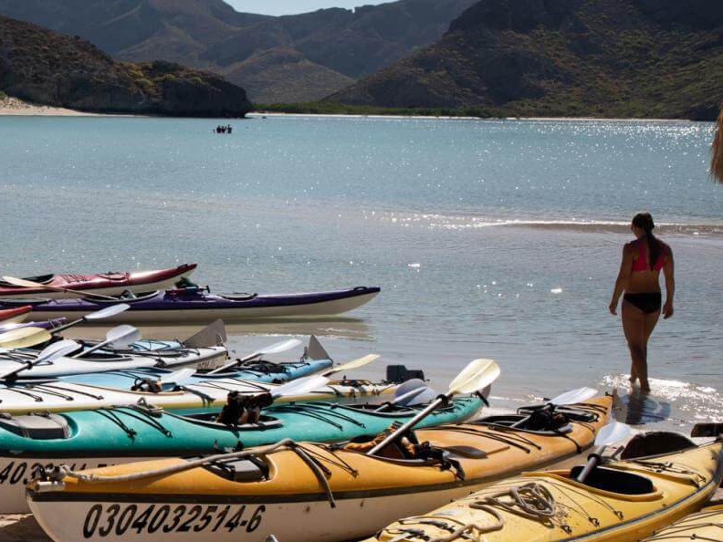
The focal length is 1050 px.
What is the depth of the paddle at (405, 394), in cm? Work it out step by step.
Endpoints: (379, 405), (434, 397)
Physical size ≈ 36.0 cm
Apparent size = √((434 − 379)² + (405 − 397)²) = 56 px
Distance = focal length × physical size / apparent size = 1050 × 36.0 / 56 = 675.0 cm
